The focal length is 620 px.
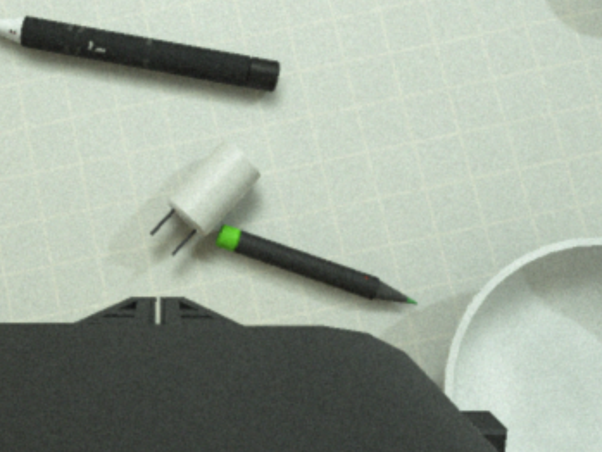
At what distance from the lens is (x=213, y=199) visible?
0.257 metres

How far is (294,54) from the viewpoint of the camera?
29.5cm

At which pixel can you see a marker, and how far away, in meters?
(140,52), 0.266 meters

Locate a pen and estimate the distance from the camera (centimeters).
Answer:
[307, 264], 27.9 centimeters

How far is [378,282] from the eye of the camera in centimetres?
28.6

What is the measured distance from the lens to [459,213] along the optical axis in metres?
0.306

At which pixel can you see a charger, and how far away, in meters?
(213, 190), 0.257 meters

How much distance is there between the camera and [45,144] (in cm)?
26.8

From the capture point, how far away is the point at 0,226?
26.2 centimetres

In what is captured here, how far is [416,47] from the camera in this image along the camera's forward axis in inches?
12.07

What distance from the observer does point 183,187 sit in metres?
0.259
